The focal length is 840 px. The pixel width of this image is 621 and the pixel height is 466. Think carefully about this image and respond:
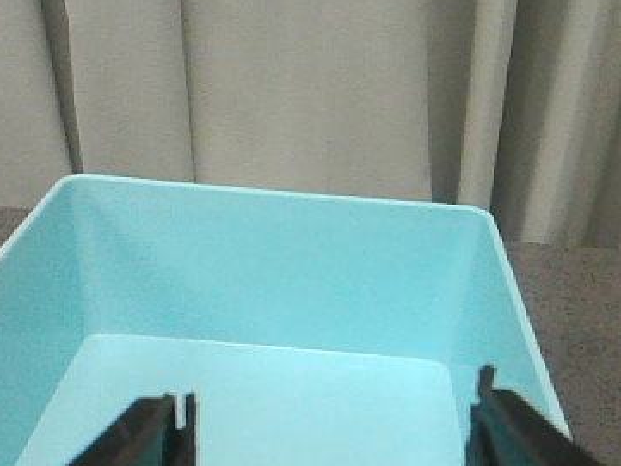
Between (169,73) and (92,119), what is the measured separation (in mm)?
68

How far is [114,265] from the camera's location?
0.492 m

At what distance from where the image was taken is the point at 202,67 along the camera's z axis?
62.8 cm

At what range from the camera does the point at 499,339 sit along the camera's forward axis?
0.390 metres

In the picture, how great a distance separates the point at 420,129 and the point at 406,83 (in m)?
0.038

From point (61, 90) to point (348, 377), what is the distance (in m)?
0.316

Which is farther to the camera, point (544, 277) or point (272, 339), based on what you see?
point (544, 277)

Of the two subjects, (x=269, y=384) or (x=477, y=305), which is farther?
(x=269, y=384)

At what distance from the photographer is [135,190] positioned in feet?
1.546

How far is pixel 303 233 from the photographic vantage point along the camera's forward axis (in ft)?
1.562

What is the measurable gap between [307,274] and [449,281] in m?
0.082

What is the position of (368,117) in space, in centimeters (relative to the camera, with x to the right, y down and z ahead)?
(4.3, -8.5, 62.3)

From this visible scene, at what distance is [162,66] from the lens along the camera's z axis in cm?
60.8

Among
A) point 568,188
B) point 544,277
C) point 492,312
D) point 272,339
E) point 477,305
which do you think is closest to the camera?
point 492,312

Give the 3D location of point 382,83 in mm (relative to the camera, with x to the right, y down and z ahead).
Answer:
(52, -108, 612)

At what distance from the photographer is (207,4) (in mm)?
609

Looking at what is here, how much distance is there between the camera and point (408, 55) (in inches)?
23.71

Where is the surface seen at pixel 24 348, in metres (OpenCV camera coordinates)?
(-0.139, 0.056, 0.413)

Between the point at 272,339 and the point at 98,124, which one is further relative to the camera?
the point at 98,124

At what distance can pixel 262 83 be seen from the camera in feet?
2.068

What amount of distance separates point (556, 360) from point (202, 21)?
34.0 centimetres

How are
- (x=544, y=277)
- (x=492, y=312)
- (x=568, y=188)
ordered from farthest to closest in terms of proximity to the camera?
(x=568, y=188) → (x=544, y=277) → (x=492, y=312)

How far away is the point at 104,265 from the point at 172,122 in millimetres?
171
